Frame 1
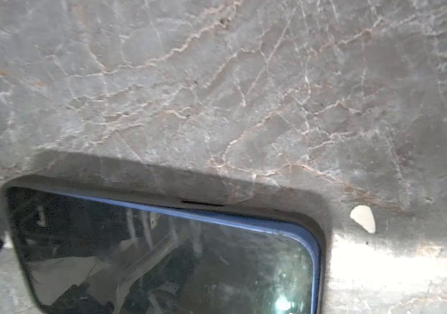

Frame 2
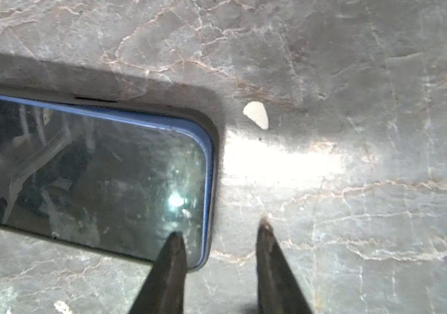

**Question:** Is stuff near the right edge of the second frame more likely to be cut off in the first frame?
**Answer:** yes

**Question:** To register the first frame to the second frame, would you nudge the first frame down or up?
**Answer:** up

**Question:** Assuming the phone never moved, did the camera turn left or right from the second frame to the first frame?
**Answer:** left

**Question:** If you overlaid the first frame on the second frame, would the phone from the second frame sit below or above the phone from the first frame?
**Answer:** above

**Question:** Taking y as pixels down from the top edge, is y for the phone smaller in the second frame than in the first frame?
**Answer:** yes

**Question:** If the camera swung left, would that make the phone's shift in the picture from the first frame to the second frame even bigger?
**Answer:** no

